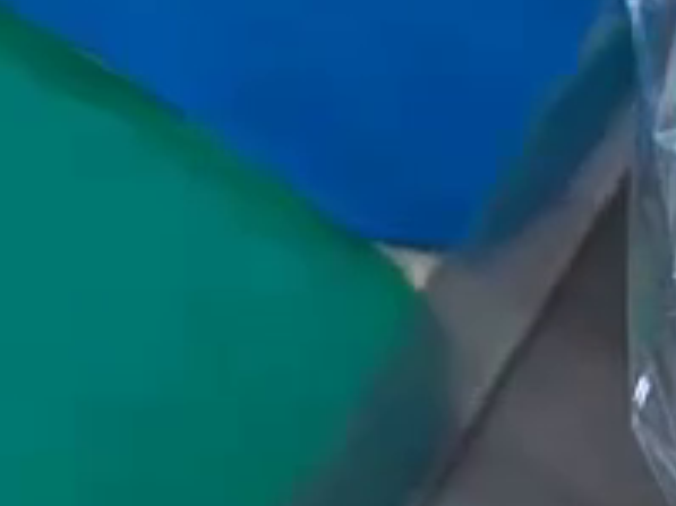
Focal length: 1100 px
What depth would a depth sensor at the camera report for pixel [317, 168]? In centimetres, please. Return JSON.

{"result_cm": 25.1}

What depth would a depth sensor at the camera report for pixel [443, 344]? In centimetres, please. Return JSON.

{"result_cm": 23.5}

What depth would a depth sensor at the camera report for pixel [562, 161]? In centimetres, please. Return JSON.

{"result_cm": 23.7}

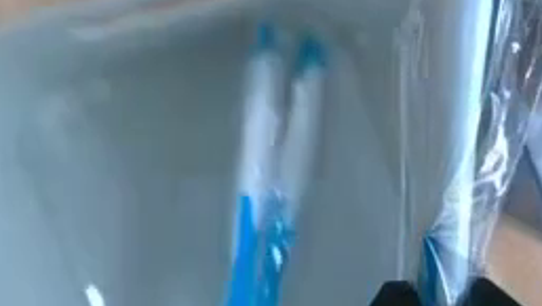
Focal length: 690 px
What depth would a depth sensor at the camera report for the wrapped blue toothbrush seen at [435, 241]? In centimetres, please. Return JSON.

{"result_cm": 9.5}

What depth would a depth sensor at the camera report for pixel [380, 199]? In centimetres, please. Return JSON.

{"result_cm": 26.5}

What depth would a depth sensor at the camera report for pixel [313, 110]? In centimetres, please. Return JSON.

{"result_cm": 25.5}

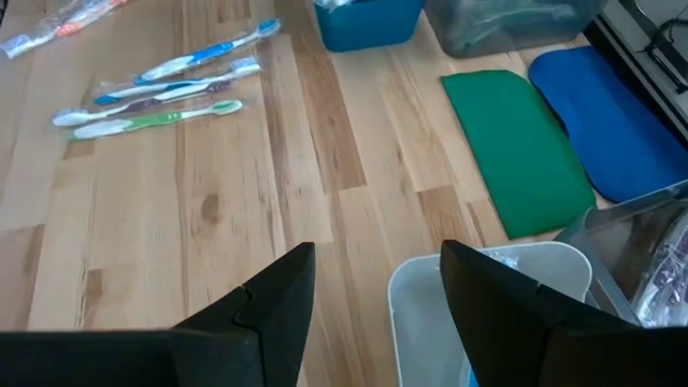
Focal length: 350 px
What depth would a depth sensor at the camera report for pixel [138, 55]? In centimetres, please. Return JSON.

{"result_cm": 42.3}

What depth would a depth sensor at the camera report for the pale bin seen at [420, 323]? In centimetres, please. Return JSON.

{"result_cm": 28.7}

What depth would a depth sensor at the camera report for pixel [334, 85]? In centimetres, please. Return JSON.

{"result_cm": 40.1}

